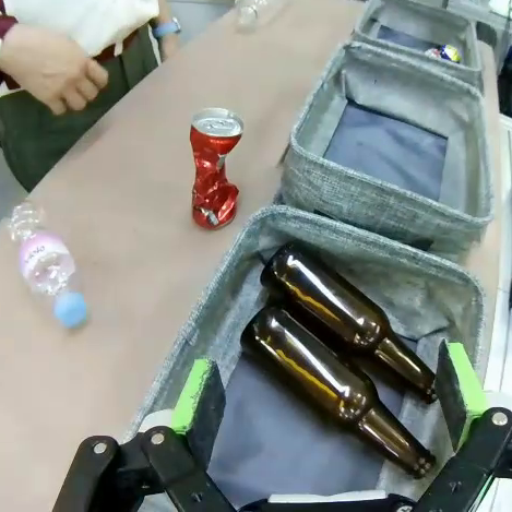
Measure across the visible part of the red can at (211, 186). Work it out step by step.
Physical size ≈ 13.1 cm
Endpoints: (209, 229), (217, 108)
Size in pixels = sqrt((217 - 209)^2 + (229 - 108)^2) = 121 px
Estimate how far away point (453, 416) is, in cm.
10.8
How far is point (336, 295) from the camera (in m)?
0.332
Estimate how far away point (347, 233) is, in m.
0.341
